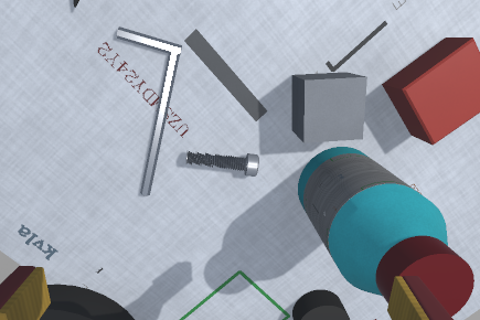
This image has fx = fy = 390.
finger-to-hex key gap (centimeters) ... 11.9
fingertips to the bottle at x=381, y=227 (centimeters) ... 6.9
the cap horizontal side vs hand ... right
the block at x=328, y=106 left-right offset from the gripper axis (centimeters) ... 4.7 right
